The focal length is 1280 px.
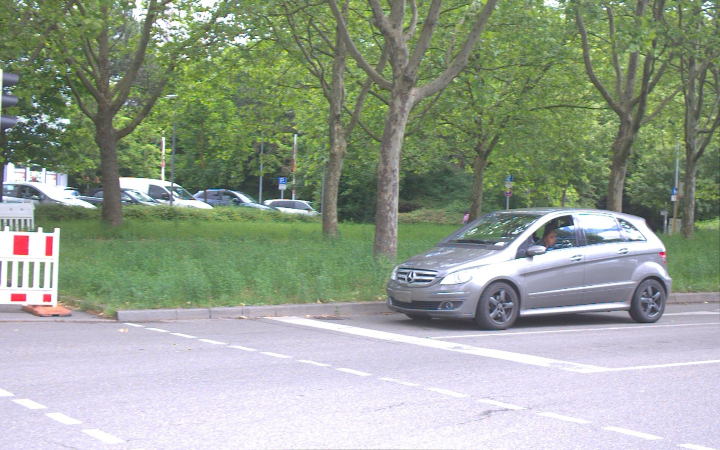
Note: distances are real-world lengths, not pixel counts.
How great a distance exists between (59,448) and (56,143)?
32026 mm

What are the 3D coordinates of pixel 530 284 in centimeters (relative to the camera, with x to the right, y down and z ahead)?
(222, 81, 1654)

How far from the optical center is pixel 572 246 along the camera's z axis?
57.2 ft

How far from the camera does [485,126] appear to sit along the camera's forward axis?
4877cm

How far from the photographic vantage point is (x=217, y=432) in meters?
8.60

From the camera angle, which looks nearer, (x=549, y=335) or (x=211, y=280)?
(x=549, y=335)

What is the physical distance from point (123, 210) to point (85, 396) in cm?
2700

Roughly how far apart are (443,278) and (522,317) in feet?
3.68

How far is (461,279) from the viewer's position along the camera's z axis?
16.3 meters

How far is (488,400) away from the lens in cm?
1037

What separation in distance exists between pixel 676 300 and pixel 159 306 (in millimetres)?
7155

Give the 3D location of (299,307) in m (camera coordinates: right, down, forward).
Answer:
(-0.80, 1.18, 17.58)

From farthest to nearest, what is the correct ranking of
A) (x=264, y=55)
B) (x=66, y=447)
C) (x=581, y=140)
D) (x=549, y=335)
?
1. (x=581, y=140)
2. (x=264, y=55)
3. (x=549, y=335)
4. (x=66, y=447)

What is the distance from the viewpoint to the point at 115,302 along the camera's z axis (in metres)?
17.0

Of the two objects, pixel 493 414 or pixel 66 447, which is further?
pixel 493 414

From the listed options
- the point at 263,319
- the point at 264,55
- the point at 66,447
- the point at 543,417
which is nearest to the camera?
the point at 66,447

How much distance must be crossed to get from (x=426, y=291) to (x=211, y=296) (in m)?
2.94

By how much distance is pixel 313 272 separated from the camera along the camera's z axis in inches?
789

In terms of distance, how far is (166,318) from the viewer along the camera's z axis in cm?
1651

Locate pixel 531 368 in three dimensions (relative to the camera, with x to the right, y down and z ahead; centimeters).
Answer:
(171, 144, 1259)

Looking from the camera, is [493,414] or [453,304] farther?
[453,304]

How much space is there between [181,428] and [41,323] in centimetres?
763

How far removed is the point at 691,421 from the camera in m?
9.69
